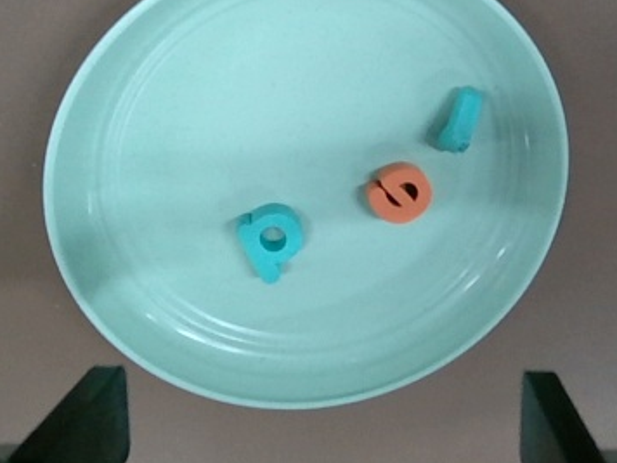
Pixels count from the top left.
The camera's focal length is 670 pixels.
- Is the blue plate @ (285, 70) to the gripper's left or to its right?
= left
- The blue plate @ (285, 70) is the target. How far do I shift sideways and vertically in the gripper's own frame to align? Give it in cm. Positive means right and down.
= [-2.2, -7.6]
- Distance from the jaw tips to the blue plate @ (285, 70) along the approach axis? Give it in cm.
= 10.0
